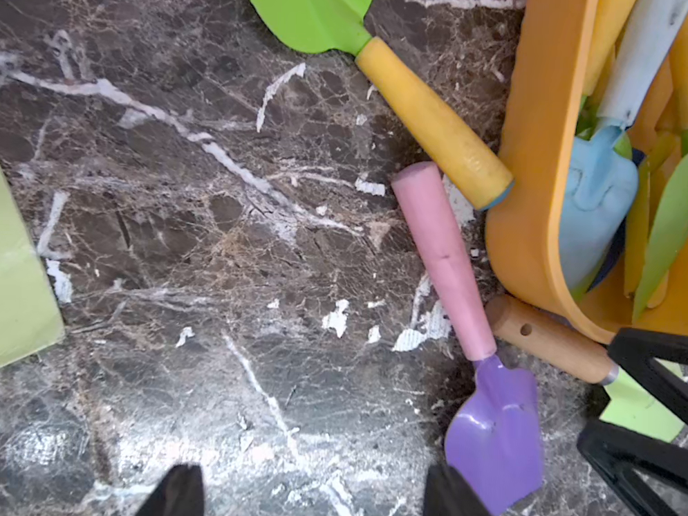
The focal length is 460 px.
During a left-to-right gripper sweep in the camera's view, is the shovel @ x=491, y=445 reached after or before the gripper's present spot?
after
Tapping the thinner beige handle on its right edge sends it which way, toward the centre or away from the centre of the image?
toward the centre
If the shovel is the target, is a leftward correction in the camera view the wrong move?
yes
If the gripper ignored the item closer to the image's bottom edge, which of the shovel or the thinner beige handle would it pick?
the thinner beige handle
